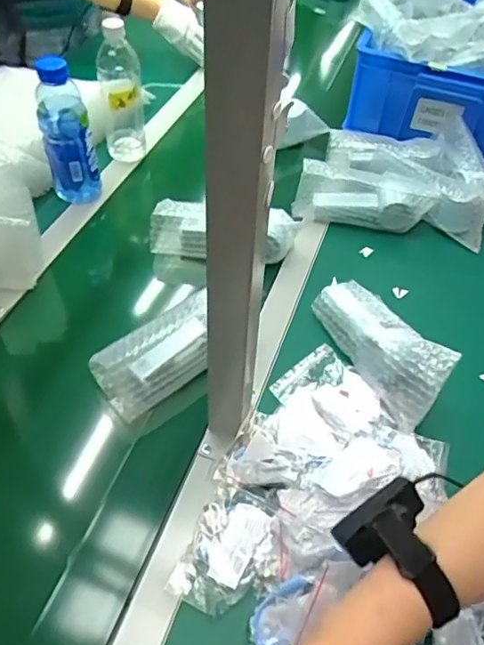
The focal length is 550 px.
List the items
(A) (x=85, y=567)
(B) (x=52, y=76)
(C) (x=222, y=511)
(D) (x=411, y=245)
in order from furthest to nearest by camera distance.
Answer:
(A) (x=85, y=567) > (D) (x=411, y=245) > (B) (x=52, y=76) > (C) (x=222, y=511)

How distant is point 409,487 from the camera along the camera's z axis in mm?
422

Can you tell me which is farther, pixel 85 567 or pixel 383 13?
pixel 85 567

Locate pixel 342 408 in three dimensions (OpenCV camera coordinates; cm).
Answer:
(11.0, 9.4, 59.7)

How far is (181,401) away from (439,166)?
0.572 m

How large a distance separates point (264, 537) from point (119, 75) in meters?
0.711

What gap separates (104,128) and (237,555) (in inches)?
26.86

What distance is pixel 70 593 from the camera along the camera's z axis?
1152mm

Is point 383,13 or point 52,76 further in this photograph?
point 383,13

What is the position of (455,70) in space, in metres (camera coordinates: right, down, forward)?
(0.347, -0.408, 0.857)

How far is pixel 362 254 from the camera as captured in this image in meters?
0.806

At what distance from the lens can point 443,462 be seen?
0.577m

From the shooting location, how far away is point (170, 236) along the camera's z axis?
2.532 feet

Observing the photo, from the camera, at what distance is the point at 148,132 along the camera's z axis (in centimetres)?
92.2

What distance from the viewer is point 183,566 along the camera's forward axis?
0.510 m

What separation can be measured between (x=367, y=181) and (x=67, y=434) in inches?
28.52

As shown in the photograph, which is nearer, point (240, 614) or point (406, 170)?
point (240, 614)

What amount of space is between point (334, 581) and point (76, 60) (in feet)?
3.892

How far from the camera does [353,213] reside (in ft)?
2.704

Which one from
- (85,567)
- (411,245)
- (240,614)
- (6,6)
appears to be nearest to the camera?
(240,614)

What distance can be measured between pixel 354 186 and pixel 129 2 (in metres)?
0.611

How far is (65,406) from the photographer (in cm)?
104.5

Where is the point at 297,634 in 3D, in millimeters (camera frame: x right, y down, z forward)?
(47, 264, 474)
